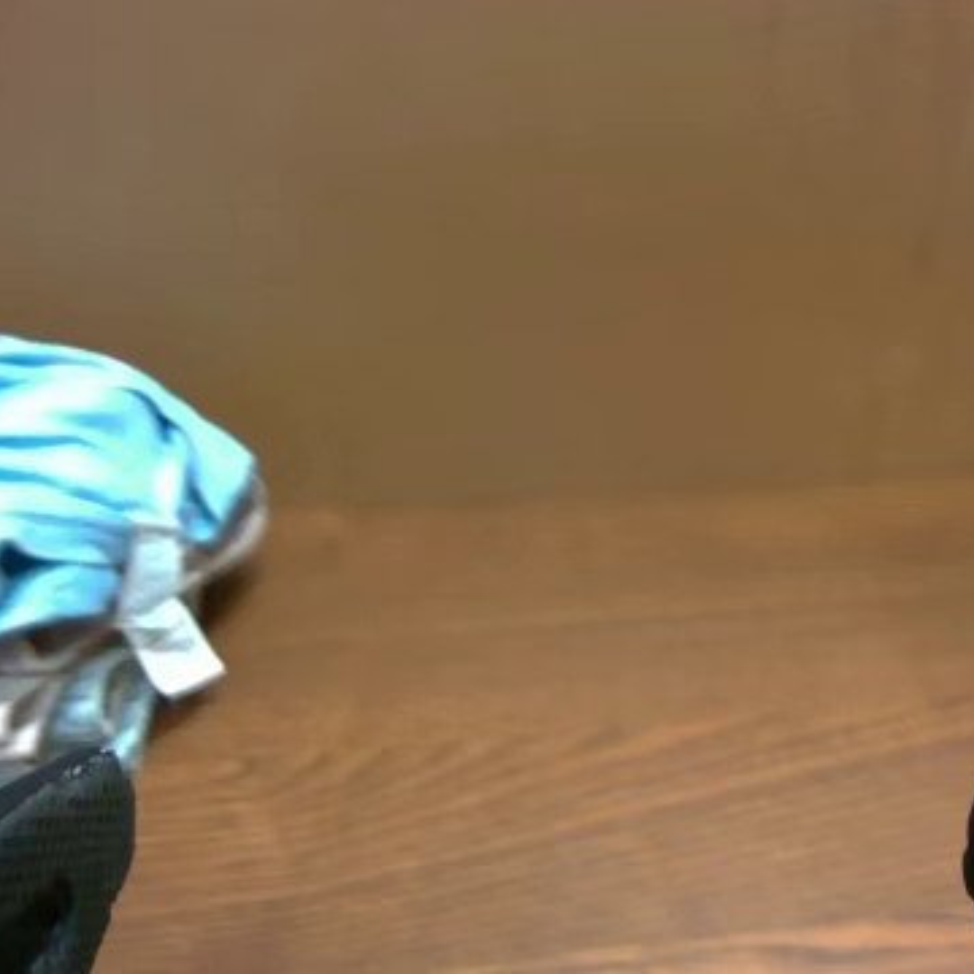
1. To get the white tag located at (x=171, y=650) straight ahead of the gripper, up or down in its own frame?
Down.
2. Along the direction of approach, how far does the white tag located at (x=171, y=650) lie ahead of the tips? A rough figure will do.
29 cm.
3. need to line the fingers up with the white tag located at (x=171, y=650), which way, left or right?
Left.
